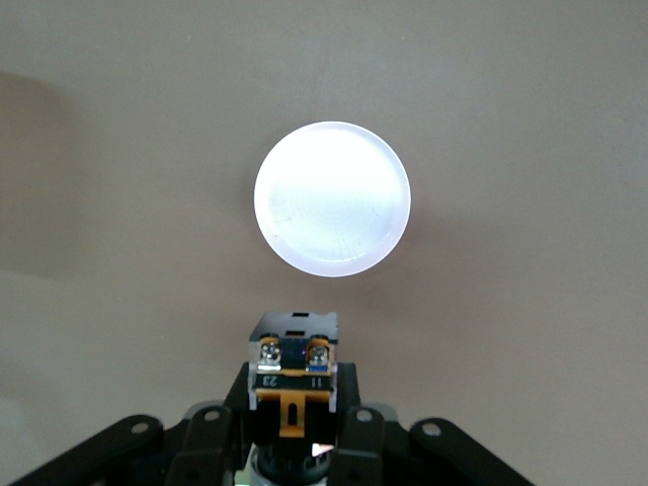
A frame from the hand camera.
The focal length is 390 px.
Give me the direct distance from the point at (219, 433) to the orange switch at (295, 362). 2.8cm
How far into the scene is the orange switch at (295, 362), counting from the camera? 12.0cm
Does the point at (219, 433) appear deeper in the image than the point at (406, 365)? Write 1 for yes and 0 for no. 0
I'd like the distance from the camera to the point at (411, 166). 46.4cm
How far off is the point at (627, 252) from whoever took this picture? 47.3cm
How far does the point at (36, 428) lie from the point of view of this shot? 60.9cm
